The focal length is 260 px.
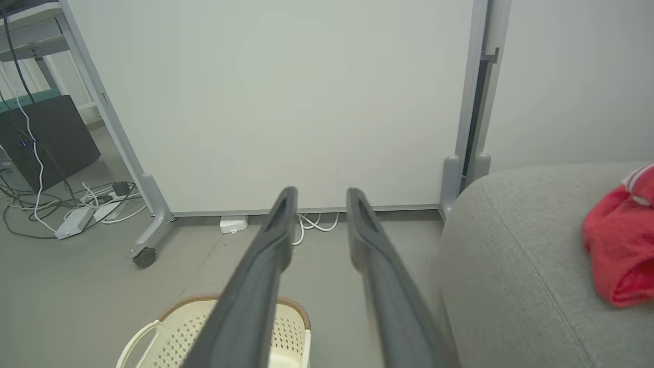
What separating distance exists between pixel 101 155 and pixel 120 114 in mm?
1664

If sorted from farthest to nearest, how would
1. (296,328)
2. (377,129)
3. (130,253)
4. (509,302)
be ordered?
(130,253) → (377,129) → (296,328) → (509,302)

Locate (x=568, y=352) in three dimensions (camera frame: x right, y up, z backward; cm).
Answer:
(19.5, -13.6, -19.4)

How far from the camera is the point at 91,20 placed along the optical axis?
599 millimetres

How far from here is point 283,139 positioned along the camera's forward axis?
71.6 centimetres

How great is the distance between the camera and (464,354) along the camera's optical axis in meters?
0.36

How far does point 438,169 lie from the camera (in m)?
0.72

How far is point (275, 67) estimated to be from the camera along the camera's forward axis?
619mm

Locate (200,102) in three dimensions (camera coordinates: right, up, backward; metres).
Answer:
(-0.349, 0.223, -0.685)

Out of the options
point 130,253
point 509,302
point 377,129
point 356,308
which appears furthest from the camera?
point 130,253

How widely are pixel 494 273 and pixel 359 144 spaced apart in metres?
0.47

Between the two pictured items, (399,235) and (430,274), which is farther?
(399,235)

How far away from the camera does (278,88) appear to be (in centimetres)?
64.4

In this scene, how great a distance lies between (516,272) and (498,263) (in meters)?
0.03

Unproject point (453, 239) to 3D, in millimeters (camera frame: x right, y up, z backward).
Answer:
(210, -93, -424)

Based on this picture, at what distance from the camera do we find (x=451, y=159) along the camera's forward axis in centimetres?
69.2

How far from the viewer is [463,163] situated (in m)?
0.71

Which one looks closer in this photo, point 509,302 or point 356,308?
point 509,302

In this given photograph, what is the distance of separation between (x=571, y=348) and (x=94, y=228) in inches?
56.69

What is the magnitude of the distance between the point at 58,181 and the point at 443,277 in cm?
213.7

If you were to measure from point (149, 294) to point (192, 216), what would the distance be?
35.7 centimetres

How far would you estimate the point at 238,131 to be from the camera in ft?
2.35

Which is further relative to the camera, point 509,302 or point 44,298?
point 44,298
